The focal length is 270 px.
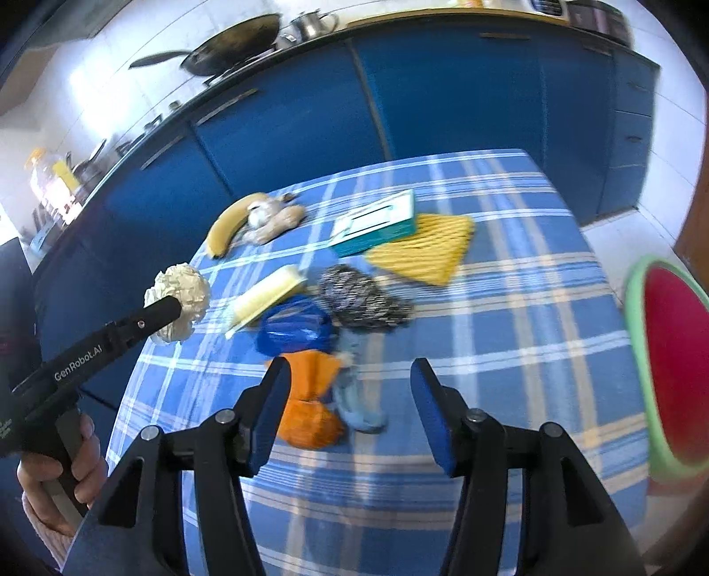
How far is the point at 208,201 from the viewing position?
586 mm

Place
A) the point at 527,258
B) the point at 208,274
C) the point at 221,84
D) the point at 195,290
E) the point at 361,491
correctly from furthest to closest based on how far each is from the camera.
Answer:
the point at 221,84 → the point at 208,274 → the point at 527,258 → the point at 195,290 → the point at 361,491

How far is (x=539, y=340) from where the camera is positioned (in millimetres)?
159

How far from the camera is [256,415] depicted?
0.258 feet

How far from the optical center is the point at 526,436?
67mm

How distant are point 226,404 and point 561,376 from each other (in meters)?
0.267

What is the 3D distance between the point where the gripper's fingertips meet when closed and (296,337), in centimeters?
6.4

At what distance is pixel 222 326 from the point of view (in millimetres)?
276

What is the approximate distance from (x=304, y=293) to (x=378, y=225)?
0.097 m

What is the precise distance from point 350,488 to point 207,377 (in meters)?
0.178

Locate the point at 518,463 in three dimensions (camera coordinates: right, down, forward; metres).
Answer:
(0.053, 0.054, 0.062)

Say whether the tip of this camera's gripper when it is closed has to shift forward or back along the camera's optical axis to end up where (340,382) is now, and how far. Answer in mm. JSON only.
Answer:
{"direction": "forward", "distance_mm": 50}

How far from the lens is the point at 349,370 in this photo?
191 mm

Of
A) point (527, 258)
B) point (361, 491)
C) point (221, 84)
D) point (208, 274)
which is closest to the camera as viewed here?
point (361, 491)

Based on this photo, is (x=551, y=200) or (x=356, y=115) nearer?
(x=551, y=200)

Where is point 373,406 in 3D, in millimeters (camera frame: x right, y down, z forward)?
(14, 77, 174)

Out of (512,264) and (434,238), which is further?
(434,238)

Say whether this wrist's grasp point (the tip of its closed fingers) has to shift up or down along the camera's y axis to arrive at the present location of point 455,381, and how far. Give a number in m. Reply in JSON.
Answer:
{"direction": "down", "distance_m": 0.022}

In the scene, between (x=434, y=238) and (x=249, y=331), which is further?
(x=249, y=331)

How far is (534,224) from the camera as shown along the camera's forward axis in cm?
22.1

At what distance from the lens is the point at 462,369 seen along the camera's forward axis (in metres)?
0.170

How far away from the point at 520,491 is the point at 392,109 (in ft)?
2.101

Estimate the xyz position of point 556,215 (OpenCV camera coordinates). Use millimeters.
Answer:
(215, -82, 218)

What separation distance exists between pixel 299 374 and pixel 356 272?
0.087m

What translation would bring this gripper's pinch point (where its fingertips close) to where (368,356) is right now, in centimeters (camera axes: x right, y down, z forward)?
(1.0, 1.1, 7.1)

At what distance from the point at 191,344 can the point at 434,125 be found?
63.3cm

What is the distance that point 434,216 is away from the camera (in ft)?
0.813
